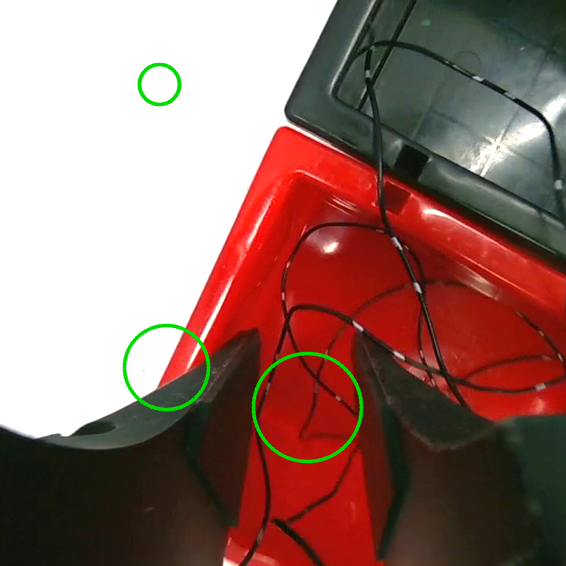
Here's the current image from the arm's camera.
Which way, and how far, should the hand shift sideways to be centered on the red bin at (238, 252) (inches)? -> 0.6 left
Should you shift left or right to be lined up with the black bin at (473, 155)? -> right
